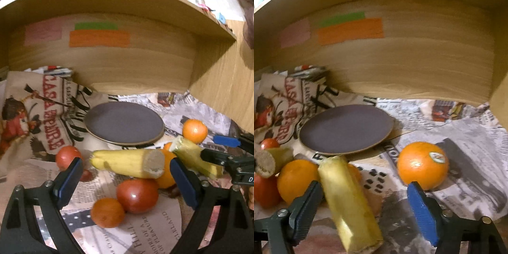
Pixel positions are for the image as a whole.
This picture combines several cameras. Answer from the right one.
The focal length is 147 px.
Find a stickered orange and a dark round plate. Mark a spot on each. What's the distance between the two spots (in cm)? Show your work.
Stickered orange: at (423, 164), depth ≈ 15.2 cm
Dark round plate: at (347, 130), depth ≈ 30.1 cm
Offset in the image plane ≈ 11.4 cm
Depth offset = 30.1 − 15.2 = 14.9 cm
Straight-line distance = √(offset in the image plane² + depth offset²) = √(11.4² + 14.9²) = 18.8 cm
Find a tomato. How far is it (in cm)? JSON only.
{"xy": [264, 189], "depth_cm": 14.7}
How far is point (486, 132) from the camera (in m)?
0.272
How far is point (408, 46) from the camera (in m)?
0.303
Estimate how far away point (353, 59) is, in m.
0.374
